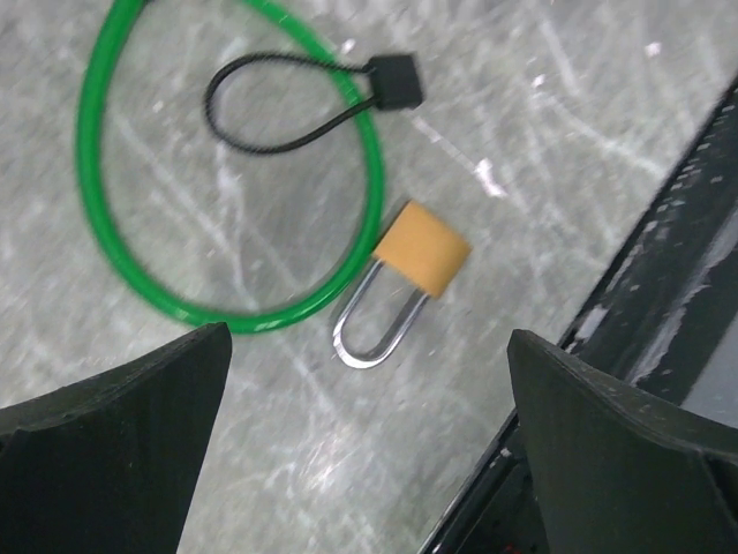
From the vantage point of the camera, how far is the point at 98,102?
299 millimetres

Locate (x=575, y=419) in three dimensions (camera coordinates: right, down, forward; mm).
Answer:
(40, 28, 94)

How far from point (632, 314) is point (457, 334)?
15.0 centimetres

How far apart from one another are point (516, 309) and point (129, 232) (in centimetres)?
27.0

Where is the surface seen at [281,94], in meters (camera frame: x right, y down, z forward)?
(-0.056, -0.119, 0.327)

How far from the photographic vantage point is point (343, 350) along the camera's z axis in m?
0.336

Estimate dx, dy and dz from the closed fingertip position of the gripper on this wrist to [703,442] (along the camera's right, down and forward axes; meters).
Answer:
(0.046, 0.004, -0.083)

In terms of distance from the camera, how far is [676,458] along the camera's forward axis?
0.201ft

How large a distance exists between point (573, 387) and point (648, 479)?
0.096 feet

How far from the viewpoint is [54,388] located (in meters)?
0.308

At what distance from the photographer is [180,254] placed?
1.048 ft

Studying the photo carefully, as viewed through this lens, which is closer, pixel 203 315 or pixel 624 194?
pixel 203 315

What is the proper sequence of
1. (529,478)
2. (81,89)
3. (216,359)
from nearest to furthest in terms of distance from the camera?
(216,359) < (81,89) < (529,478)

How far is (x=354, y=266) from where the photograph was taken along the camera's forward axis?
0.333m

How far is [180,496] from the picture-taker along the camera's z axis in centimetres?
11.8

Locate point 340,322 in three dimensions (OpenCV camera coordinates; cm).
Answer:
(-1.8, 3.0, 33.3)

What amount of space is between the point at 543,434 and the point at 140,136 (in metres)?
0.295

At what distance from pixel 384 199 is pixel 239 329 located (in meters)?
0.130

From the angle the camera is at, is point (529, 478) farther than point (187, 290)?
Yes

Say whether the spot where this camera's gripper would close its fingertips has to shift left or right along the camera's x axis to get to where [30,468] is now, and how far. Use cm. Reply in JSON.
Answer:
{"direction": "left", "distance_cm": 4.6}

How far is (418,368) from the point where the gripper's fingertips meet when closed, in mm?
215

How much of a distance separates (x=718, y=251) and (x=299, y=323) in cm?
34.9

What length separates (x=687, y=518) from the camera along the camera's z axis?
0.059m

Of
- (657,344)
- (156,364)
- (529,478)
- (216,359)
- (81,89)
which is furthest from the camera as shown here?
(657,344)

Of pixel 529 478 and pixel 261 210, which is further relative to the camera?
pixel 529 478

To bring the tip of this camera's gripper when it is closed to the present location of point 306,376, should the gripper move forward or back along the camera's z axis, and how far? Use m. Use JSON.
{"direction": "forward", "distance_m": 0.190}

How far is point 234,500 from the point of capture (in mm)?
334
